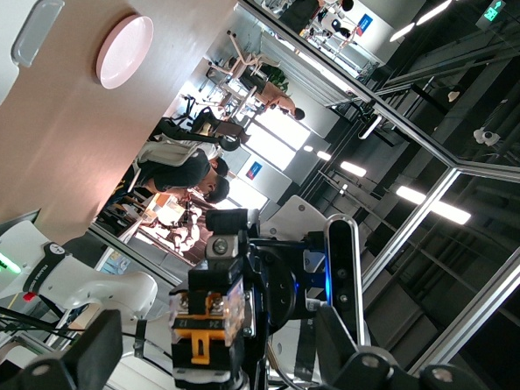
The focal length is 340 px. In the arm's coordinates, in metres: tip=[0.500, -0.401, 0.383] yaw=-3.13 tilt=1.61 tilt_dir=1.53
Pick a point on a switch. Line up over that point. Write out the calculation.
Switch: pixel (214, 327)
Spot straight below the gripper: (221, 314)
Offset right in the image: about -0.007 m
Offset up in the image: about 0.001 m
Image right, in the arm's axes = (cos(yaw), sin(yaw)) = (cos(-3.13), sin(-3.13)) = (-1.000, -0.012)
Image up, in the arm's axes = (-sin(yaw), cos(yaw)) = (0.012, -1.000)
Move = offset right * image right + offset up * image up = -0.007 * (-1.000, -0.012) + 0.001 * (0.012, -1.000) = (0.007, -0.001) m
New position = tip + move = (0.500, -0.401) + (0.007, -0.001) = (0.507, -0.402) m
Length of the move = sqrt(0.007^2 + (-0.001)^2) = 0.007 m
Lined up before the move (within 0.02 m)? 0.007 < 0.02, so yes
